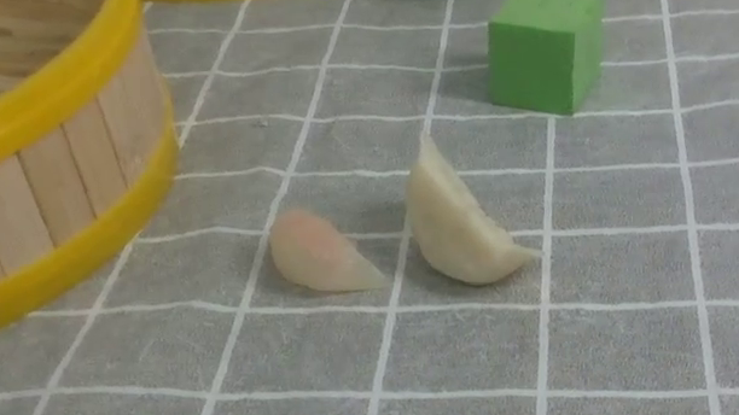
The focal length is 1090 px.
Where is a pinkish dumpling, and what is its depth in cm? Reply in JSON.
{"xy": [321, 252], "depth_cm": 35.1}
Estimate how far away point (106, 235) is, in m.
0.378
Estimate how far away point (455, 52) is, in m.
0.479
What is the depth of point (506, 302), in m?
0.350
